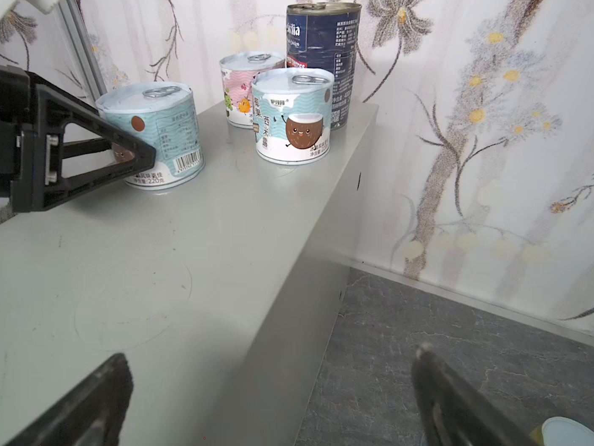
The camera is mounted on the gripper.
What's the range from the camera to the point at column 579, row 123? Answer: Looks like 0.425 m.
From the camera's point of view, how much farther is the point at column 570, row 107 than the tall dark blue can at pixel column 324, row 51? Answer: By about 0.153 m.
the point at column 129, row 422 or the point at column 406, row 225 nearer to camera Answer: the point at column 129, row 422
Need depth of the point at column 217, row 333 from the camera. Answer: Looks like 0.141 m.
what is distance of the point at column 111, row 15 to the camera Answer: Approximately 0.569 m.
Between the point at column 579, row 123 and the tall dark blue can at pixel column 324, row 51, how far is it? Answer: I get 0.396 m.
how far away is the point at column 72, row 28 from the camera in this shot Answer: Its depth is about 0.585 m.
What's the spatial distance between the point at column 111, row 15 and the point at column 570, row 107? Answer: roughly 0.838 m
